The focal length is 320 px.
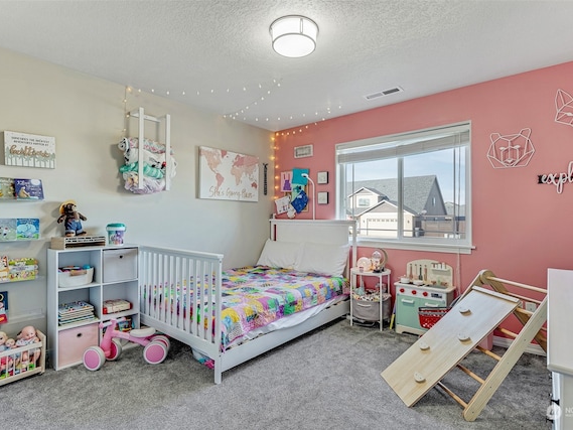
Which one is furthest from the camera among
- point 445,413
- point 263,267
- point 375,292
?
point 263,267

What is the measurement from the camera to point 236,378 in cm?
226

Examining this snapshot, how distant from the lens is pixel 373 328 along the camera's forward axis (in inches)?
126

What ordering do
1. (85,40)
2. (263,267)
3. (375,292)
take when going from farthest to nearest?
(263,267) > (375,292) > (85,40)

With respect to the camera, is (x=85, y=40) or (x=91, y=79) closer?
(x=85, y=40)

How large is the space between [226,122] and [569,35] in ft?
10.6

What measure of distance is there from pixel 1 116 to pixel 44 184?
54cm

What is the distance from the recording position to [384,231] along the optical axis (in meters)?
3.64

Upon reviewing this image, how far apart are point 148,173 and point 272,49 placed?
159 centimetres

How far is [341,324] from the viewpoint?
335cm

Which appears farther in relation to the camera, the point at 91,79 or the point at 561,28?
the point at 91,79

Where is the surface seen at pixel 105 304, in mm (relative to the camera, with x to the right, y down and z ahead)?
(-1539, 763, 2789)

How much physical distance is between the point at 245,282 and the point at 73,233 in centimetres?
152

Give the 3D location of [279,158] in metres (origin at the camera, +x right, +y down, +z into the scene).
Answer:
(-0.09, -0.79, 4.50)

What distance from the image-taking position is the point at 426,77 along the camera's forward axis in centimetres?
276

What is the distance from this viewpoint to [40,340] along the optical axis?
2.41m

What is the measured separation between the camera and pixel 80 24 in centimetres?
211

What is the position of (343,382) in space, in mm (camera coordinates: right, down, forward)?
(397, 1148, 2183)

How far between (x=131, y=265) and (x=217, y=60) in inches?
73.4

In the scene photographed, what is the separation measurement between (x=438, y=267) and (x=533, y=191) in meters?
1.04

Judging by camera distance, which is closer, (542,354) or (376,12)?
(376,12)

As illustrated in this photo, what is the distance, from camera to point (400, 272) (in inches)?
134

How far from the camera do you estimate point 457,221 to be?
3092 mm
